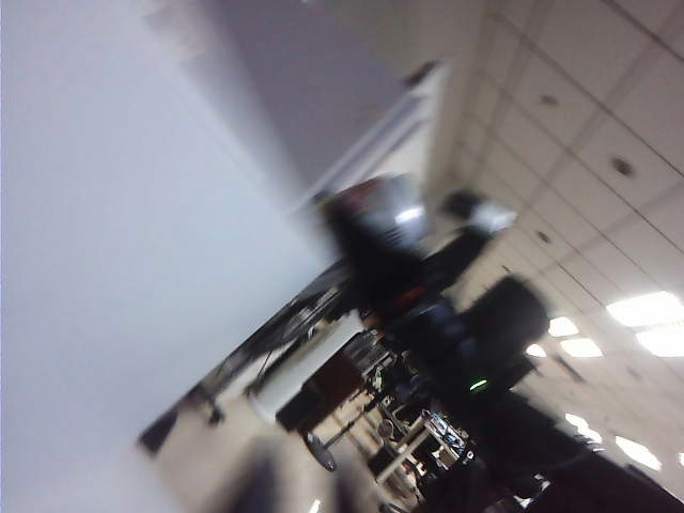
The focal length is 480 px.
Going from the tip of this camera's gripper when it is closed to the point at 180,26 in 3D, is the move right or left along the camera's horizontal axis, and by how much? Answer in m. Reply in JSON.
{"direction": "left", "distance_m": 0.210}

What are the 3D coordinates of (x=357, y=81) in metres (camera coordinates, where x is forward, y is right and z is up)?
(1.031, 0.013, 0.373)

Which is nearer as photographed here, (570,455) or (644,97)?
(570,455)

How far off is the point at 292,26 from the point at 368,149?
0.34m

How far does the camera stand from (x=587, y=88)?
265.0 cm

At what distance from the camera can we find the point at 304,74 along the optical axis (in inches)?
41.16

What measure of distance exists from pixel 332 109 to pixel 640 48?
192.7 centimetres

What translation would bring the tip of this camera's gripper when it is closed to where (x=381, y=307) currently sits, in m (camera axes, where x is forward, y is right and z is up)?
(0.251, 0.031, 0.002)

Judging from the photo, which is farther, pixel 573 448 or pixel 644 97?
pixel 644 97

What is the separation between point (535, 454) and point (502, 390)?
6.6 centimetres

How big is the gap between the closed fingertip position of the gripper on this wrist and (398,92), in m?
1.01

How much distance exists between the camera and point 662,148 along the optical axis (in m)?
2.49

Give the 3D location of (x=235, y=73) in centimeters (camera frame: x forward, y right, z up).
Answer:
(105.6, -25.0, 40.0)

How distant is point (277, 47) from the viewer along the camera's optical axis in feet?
3.50

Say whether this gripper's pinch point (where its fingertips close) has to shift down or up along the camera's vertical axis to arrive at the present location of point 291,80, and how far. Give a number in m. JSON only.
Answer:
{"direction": "up", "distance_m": 0.418}

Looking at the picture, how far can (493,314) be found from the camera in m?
0.37

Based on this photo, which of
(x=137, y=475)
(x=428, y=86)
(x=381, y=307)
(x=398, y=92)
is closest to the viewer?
(x=381, y=307)

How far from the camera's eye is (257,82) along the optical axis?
3.439ft

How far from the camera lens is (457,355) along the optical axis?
37.3cm

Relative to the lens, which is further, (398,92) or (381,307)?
(398,92)

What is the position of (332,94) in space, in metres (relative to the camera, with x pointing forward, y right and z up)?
(1.027, -0.039, 0.345)

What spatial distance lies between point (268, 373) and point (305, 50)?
246.1cm

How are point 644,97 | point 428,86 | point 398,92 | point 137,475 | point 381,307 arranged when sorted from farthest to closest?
point 644,97, point 428,86, point 398,92, point 137,475, point 381,307

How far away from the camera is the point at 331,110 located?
1.02 metres

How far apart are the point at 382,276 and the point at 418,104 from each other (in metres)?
0.79

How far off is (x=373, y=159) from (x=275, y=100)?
0.802 feet

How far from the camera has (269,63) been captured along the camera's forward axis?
1058mm
